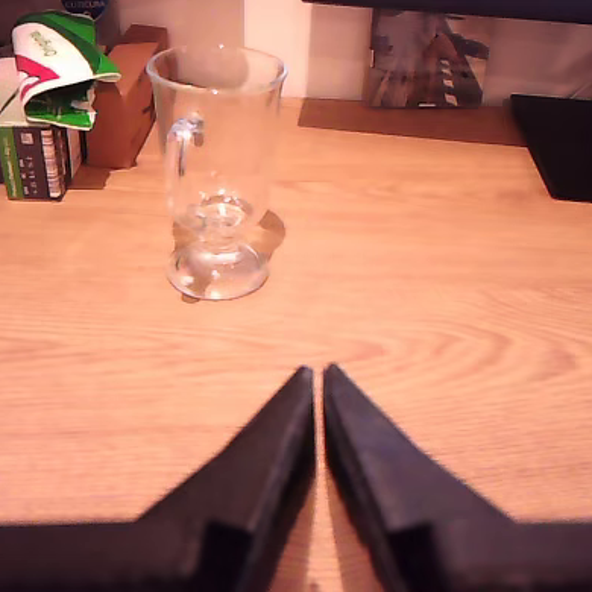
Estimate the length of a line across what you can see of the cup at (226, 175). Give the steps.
Physical size: about 12.6 cm
Endpoints: (214, 43), (238, 297)
Apparent size = sqrt((238 - 214)^2 + (297 - 43)^2) = 255 px
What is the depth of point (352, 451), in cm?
9.6
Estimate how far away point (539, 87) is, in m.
0.608
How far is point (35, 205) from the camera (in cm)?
40.9
